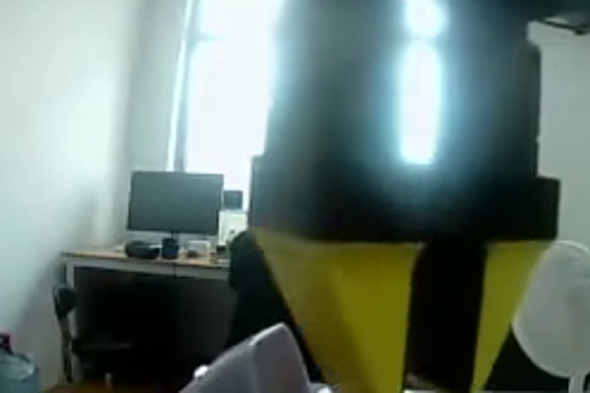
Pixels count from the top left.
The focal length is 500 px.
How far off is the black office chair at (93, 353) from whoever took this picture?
about 1822 mm
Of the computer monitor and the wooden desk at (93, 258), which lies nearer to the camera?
the wooden desk
